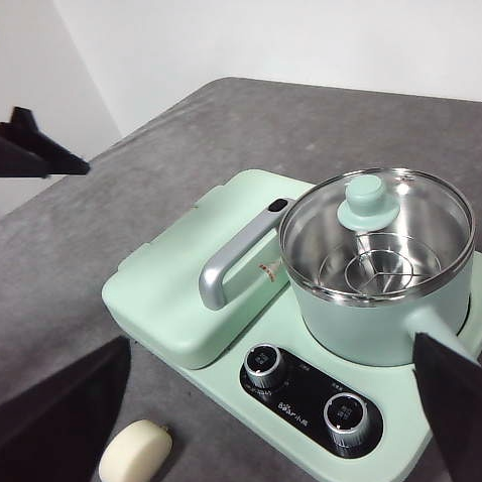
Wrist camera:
(1) To tow the smooth bun at [134, 455] farther from the steamer at [384, 273], which way should the robot drag it, right or left?
A. right
B. left
Solution: B
(2) Which side of the steamer at [384, 273] is the inner side, facing the smooth bun at [134, 455], in the image, right or left?
A. right
B. left
Solution: B
